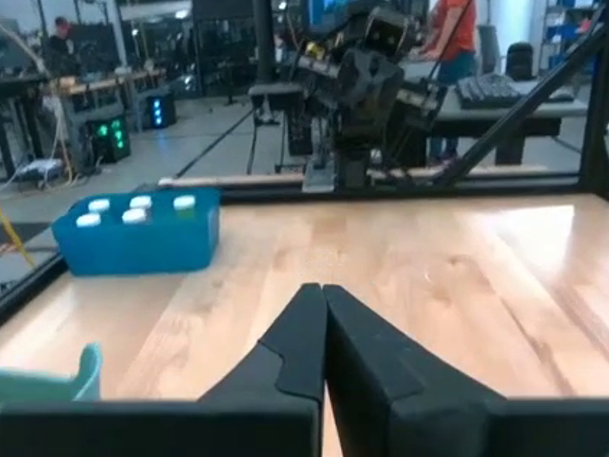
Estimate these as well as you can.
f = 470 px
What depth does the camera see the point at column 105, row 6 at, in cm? It's roughly 455.4 cm from the lens.
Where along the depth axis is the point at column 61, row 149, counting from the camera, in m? About 4.083 m from the camera.
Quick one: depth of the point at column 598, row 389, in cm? Roughly 33.4 cm.
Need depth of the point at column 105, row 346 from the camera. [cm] Roughly 40.8 cm from the viewpoint.
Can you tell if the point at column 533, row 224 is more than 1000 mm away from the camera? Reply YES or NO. NO
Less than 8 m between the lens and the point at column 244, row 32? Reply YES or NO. YES
